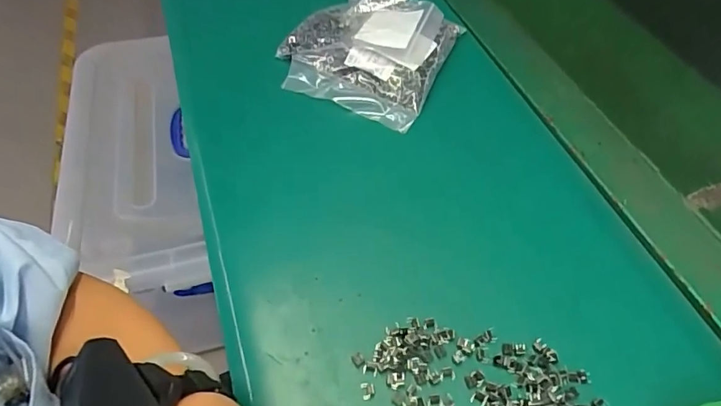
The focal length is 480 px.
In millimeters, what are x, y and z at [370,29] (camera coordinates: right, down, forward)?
(10, -161, 449)

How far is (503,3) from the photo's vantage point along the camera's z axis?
836 mm

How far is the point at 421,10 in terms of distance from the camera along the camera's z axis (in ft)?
1.541

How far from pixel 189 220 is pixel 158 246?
6.5 cm

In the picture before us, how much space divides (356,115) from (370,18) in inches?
3.81

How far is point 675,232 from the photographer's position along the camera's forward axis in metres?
0.347

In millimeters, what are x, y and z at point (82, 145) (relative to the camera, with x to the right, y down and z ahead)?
(-551, -113, 989)

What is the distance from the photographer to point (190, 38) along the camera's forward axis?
1.007 metres

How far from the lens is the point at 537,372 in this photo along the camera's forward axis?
28.7 cm

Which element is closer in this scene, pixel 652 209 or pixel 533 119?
pixel 652 209

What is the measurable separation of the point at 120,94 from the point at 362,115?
0.771 m

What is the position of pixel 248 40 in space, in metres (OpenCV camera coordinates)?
(-0.218, -0.318, 0.962)

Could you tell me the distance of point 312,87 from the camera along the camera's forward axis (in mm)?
449

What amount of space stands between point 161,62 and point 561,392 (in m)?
1.001

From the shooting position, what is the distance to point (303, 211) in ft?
2.607

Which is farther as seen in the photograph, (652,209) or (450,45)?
(450,45)

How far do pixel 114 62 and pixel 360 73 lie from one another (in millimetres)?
800

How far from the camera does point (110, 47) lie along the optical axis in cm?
104.2

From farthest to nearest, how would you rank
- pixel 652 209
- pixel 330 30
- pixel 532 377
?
pixel 330 30, pixel 652 209, pixel 532 377

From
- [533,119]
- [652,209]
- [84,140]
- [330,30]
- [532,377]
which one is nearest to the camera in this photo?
[532,377]

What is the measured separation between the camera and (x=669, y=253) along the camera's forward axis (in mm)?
341

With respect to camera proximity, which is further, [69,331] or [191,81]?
[191,81]

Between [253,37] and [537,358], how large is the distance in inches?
33.14
